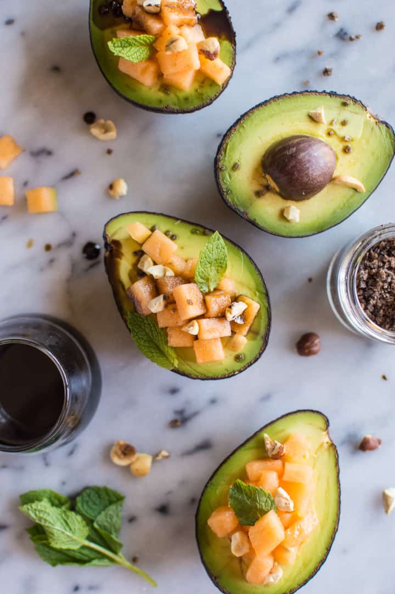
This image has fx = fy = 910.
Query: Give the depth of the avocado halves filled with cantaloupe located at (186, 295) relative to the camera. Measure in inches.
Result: 17.5
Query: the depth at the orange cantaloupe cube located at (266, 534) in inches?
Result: 17.7
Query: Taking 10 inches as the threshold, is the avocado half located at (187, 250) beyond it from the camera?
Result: Yes
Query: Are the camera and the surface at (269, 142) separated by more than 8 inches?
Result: Yes
